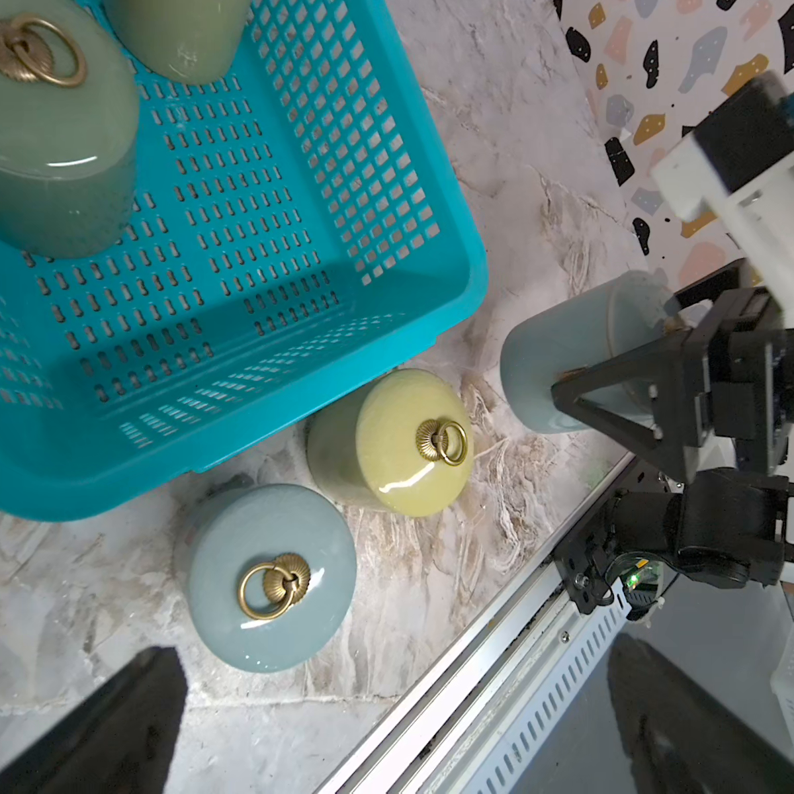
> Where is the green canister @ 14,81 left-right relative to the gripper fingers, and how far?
144mm left.
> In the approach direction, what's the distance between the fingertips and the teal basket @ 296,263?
~266mm.
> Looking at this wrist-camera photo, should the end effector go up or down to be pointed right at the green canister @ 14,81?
Up.
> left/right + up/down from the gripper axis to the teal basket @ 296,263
73mm left / 33mm up.
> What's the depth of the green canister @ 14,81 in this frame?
~167mm.
